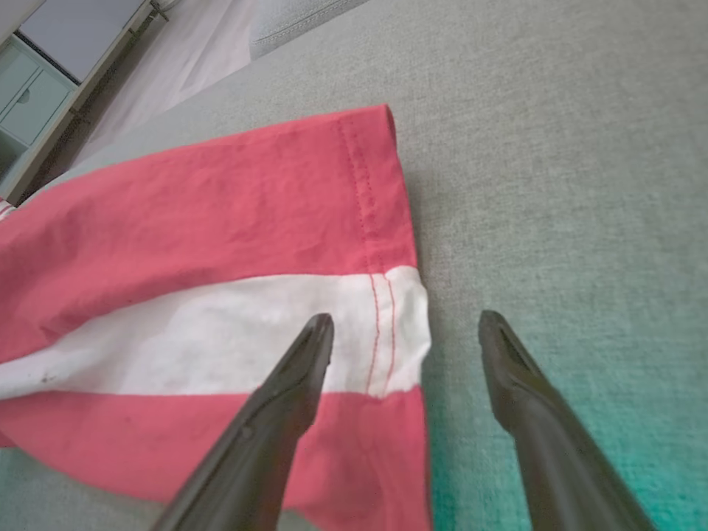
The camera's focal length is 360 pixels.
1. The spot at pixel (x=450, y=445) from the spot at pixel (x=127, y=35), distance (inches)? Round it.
124 inches
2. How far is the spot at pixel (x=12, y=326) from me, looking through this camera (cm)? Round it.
18 centimetres
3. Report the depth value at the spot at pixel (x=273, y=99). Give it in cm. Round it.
26 centimetres
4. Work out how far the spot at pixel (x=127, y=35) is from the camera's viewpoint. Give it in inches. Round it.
98 inches
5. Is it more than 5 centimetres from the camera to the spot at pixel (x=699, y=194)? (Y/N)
Y
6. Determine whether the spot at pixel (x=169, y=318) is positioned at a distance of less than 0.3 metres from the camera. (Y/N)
Y
